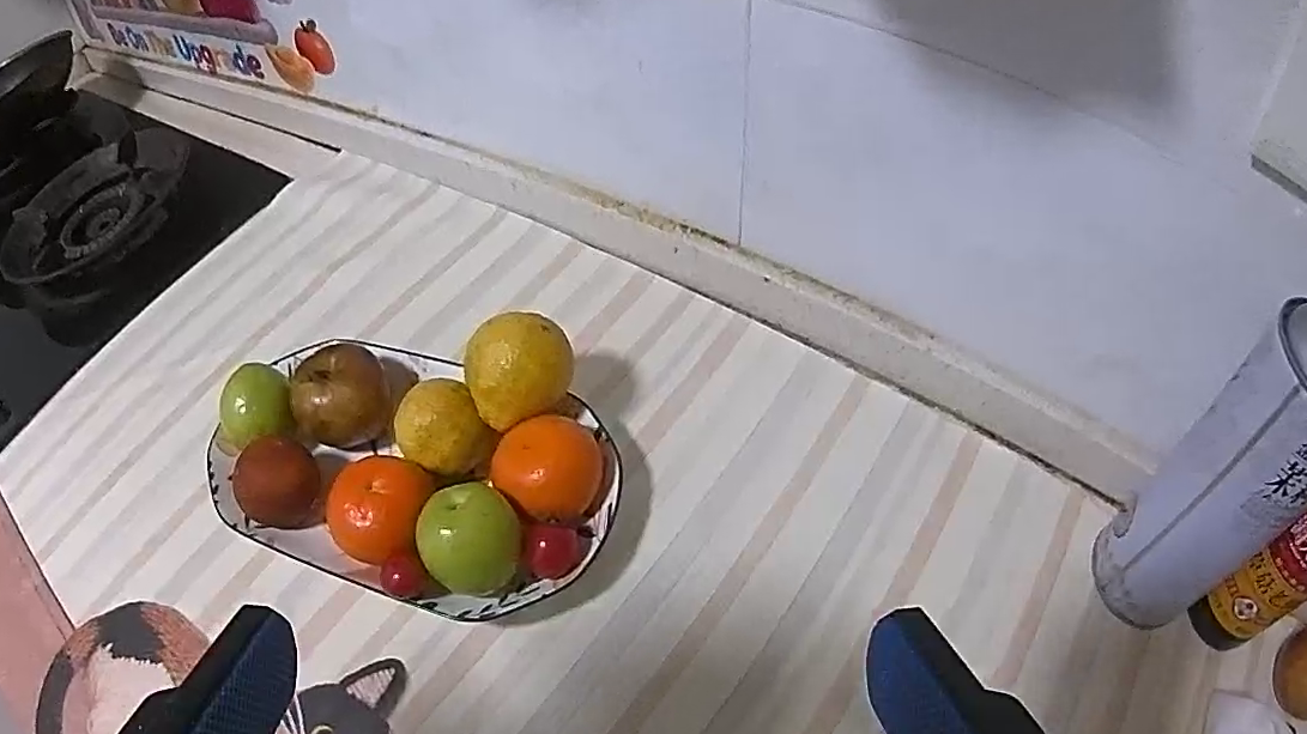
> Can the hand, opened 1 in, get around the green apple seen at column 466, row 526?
no
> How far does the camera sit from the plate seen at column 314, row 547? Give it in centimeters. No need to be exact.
41 cm
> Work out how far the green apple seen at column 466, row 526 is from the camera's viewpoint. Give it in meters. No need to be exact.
0.36 m
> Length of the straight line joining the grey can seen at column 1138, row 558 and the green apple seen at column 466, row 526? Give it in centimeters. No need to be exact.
37 cm
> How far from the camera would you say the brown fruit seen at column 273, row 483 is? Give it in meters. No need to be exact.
0.40 m
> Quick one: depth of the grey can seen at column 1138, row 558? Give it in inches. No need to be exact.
13 in
